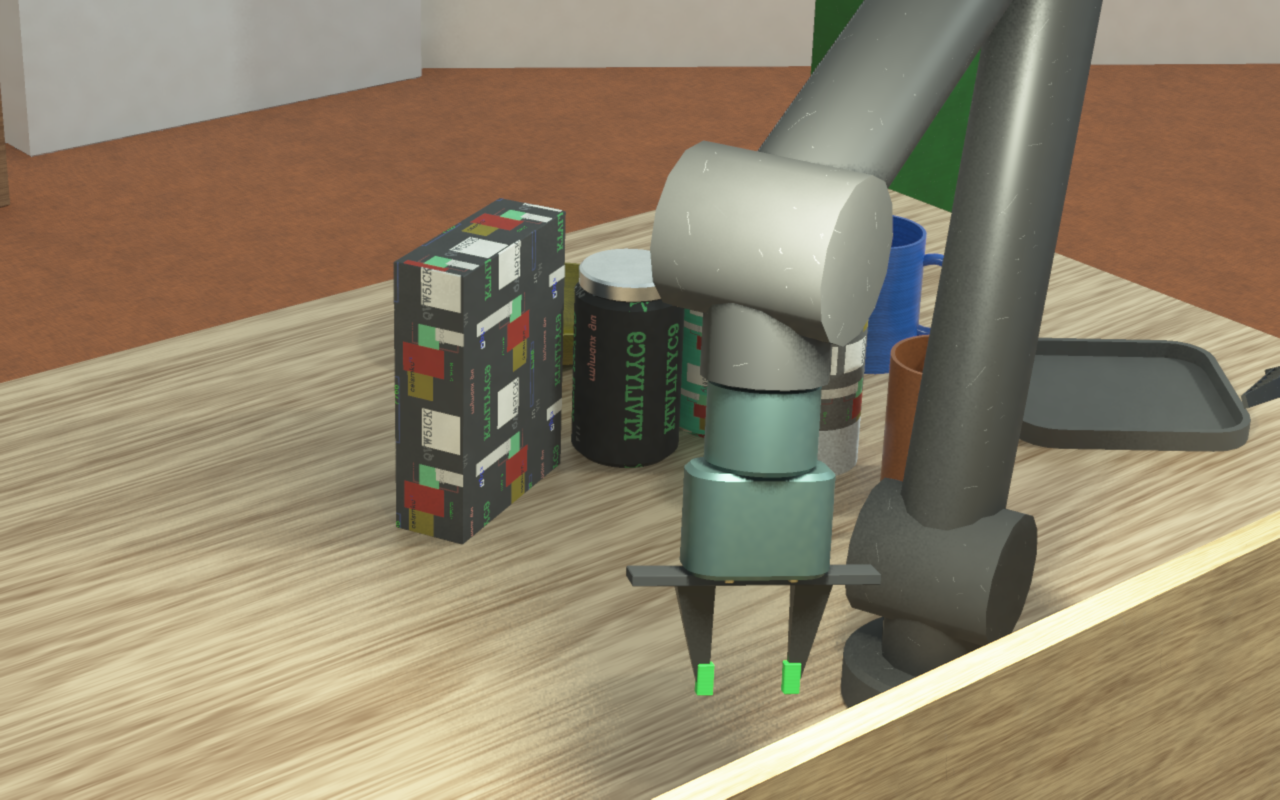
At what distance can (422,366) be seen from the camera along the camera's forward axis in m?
1.68

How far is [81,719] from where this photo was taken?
4.918ft

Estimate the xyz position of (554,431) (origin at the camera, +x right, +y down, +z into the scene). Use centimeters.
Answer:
(-6.5, 2.4, 182.8)

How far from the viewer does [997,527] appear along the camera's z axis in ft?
4.82

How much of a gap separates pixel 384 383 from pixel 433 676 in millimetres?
468

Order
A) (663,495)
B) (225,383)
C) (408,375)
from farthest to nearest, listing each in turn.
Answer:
(225,383), (663,495), (408,375)

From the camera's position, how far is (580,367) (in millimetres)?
1829

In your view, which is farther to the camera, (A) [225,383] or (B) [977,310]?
(A) [225,383]

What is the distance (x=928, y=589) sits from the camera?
1.47 meters

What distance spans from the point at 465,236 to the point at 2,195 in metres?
2.65

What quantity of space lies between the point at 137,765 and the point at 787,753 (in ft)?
1.68

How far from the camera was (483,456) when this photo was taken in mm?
1725

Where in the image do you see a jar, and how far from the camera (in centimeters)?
(625, 363), 180.5 centimeters

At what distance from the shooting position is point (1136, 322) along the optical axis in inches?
84.75

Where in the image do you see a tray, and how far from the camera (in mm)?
(1131, 397), 1994 mm

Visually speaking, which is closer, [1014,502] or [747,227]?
[747,227]

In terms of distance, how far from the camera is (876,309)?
200.3 centimetres

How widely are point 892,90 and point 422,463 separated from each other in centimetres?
59.3

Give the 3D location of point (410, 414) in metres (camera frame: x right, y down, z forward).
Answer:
(-0.164, 0.010, 1.702)
